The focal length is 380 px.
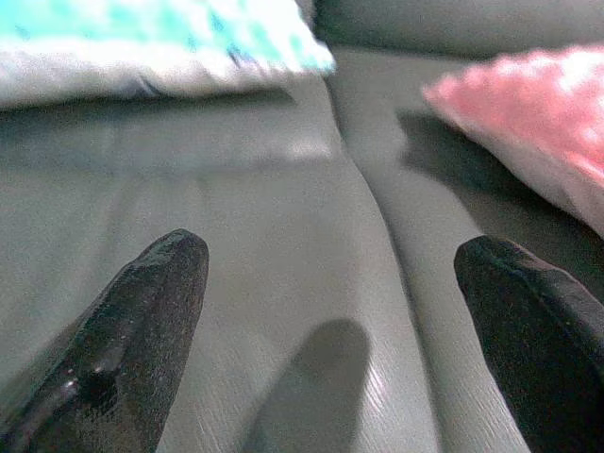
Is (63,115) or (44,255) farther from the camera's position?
(63,115)

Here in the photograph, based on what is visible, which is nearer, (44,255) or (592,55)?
(44,255)

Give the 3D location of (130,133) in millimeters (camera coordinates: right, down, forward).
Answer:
(-109, -58, 241)

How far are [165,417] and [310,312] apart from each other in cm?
7.3

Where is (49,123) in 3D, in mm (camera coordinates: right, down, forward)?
(-154, -62, 230)

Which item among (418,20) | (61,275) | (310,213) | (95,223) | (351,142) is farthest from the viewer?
(418,20)

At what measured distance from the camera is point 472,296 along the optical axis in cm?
9.3

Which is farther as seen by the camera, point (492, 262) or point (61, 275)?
point (61, 275)

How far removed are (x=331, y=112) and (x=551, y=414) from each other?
0.899 ft

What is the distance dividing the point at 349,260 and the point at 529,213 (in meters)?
0.119

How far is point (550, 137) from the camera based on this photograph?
198 millimetres

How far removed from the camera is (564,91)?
0.202 m

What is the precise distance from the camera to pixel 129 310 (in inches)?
2.50

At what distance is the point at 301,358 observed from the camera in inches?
4.97

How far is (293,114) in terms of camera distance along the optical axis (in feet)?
0.937

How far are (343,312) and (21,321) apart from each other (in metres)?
0.108

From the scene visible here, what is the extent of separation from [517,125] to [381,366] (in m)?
0.174

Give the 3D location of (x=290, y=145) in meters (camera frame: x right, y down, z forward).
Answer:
(-0.007, -0.055, 0.265)

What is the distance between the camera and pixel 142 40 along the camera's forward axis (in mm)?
212

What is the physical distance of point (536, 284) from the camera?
0.070 metres

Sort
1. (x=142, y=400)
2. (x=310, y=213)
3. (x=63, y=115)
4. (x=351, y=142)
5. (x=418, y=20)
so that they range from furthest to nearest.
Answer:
(x=418, y=20) → (x=351, y=142) → (x=63, y=115) → (x=310, y=213) → (x=142, y=400)

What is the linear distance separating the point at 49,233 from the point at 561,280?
16.7 cm

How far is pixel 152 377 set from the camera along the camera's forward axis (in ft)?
0.220
